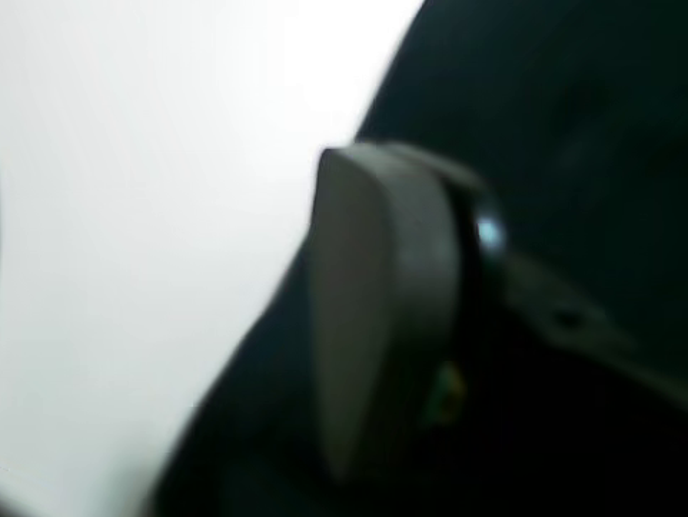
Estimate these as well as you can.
the spot at pixel <53, 453> range from camera:
18 cm
camera-to-spot at pixel <73, 86> distance:
21 cm
farther-by the spot at pixel <434, 5> vs the spot at pixel <5, 469>:
4 cm
depth to the spot at pixel <541, 189>:
22 cm
the spot at pixel <392, 121> → the spot at pixel <73, 86> length:
9 cm
camera range to the spot at pixel <69, 115>:
21 cm
